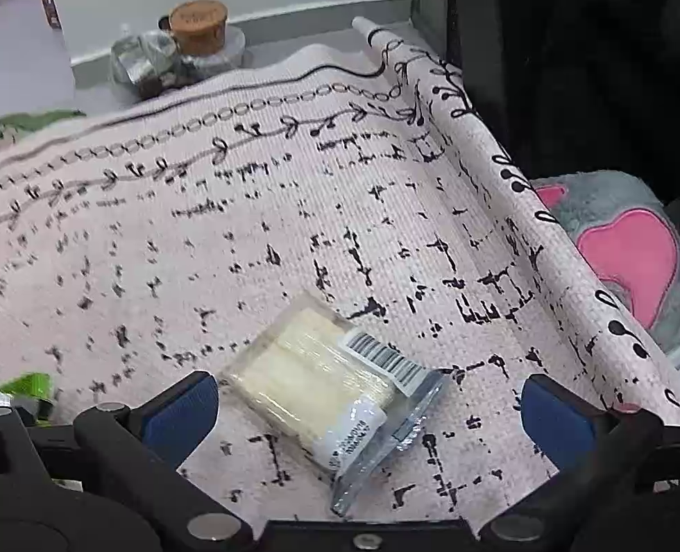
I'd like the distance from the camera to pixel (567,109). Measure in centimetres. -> 22.3 centimetres.
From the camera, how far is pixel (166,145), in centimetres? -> 30.5 centimetres.
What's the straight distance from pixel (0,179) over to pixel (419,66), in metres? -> 0.288 metres.
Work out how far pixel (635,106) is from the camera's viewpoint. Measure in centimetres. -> 20.7 centimetres.
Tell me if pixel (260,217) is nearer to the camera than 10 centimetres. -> No.
